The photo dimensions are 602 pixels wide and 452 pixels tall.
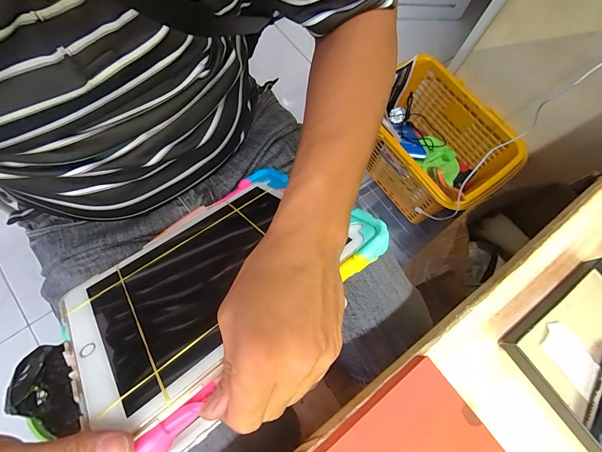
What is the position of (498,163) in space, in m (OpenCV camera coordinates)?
(0.454, -0.143, 0.745)

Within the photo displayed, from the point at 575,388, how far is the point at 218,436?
277mm

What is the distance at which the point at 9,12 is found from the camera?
15.4cm

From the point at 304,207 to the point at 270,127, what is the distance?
228 millimetres

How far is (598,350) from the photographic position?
21.5 cm

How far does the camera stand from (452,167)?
82.6 cm

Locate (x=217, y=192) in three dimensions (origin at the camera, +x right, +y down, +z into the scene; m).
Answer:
(-0.099, -0.039, 0.365)

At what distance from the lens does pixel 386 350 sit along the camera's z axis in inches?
12.49

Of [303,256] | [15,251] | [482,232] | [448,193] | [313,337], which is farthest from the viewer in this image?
[15,251]

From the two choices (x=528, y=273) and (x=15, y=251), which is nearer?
(x=528, y=273)

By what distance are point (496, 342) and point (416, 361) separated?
0.190 feet

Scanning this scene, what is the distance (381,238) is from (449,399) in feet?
0.382

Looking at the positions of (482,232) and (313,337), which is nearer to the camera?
(313,337)

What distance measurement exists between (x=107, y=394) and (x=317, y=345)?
146 millimetres

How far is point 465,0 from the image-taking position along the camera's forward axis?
3.968ft

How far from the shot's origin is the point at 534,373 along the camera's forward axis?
0.654 feet

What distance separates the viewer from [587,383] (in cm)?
20.7

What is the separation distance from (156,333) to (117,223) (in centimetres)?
14.3

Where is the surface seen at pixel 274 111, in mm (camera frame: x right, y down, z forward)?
(-37, -154, 427)

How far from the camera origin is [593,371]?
0.210m

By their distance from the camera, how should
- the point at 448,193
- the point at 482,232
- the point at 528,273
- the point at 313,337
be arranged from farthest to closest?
the point at 482,232 → the point at 448,193 → the point at 528,273 → the point at 313,337

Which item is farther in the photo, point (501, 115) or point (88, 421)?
point (501, 115)

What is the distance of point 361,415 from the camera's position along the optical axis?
188 millimetres
